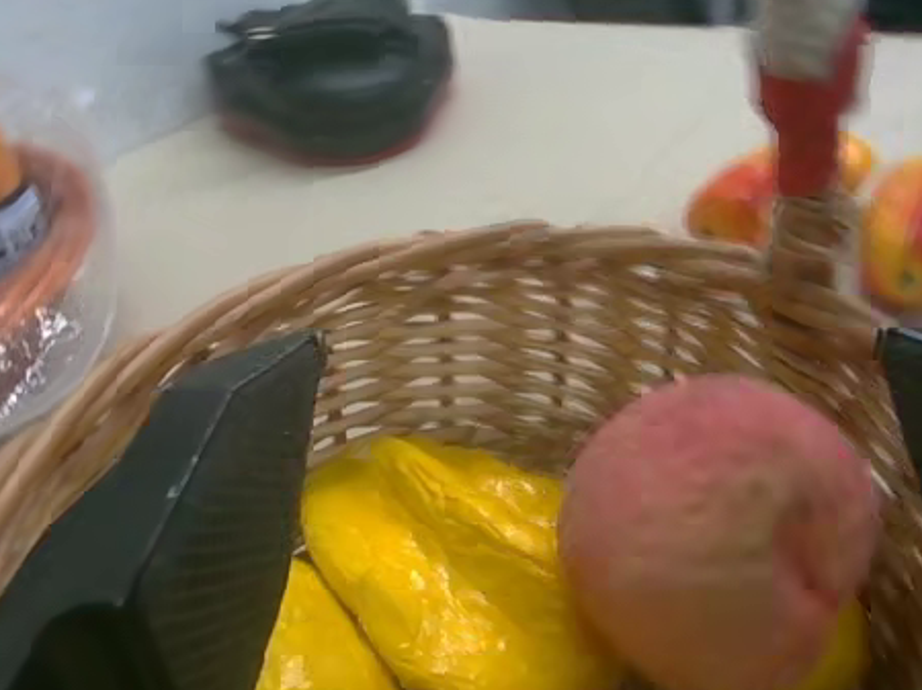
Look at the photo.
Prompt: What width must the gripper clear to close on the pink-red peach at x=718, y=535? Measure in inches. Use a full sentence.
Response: The estimated width of the pink-red peach at x=718, y=535 is 2.4 inches.

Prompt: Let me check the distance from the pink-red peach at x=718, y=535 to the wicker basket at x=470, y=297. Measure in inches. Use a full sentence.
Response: Measured in 3D, the distance from the pink-red peach at x=718, y=535 to the wicker basket at x=470, y=297 is 4.1 inches.

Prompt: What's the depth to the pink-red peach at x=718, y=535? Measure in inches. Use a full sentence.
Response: The picture puts the pink-red peach at x=718, y=535 at a depth of 6.0 inches.

